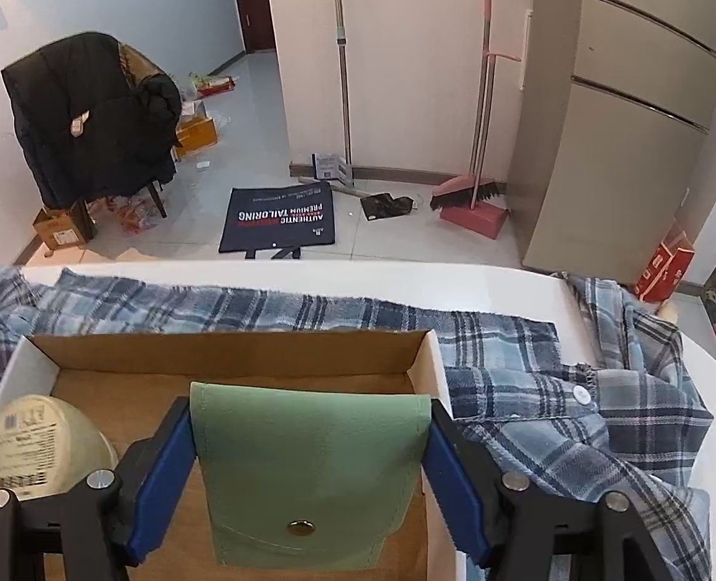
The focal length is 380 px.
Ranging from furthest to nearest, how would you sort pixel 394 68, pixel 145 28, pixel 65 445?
pixel 145 28, pixel 394 68, pixel 65 445

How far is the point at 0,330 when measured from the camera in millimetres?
196

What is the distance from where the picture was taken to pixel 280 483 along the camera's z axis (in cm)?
10.2

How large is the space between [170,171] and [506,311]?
4.922 ft

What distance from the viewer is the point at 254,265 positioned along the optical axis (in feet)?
0.894

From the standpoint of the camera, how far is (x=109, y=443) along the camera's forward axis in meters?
0.163

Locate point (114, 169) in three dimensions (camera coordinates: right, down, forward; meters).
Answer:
(-0.836, -0.439, 1.096)

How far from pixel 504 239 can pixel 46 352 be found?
1.464m

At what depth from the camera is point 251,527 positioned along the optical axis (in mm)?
108

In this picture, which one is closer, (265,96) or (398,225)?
(398,225)

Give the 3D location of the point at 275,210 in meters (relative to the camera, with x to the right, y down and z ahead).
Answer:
(-0.330, -0.328, 1.503)

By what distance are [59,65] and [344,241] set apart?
4.023 feet

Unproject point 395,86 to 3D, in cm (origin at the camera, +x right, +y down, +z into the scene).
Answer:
(16.5, -76.9, 130.1)

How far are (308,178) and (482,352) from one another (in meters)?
1.580

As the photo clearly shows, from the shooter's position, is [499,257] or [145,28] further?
[145,28]

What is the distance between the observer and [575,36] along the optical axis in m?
0.701

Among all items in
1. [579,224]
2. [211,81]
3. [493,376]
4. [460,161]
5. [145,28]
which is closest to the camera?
[493,376]

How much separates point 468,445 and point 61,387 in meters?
0.238

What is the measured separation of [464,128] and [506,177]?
28.2 centimetres

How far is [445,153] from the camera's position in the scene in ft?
4.899

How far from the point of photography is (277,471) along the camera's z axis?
0.332 ft

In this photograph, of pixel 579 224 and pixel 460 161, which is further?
pixel 460 161

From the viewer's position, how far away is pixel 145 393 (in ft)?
0.625
